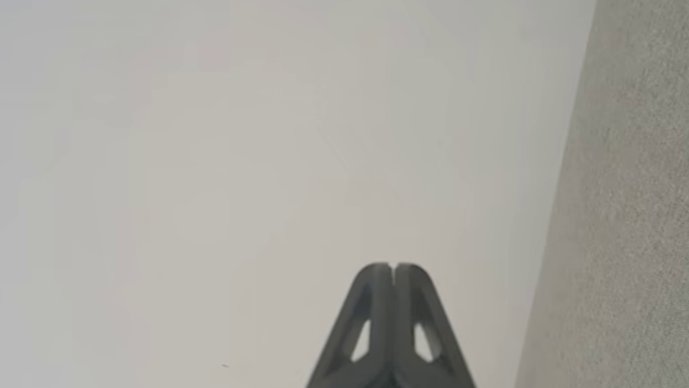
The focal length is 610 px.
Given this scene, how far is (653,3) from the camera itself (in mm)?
263

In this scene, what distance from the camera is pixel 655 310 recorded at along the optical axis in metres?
0.259

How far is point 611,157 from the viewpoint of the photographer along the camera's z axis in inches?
12.20

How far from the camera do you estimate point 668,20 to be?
0.820 feet

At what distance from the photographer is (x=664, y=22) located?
252 mm
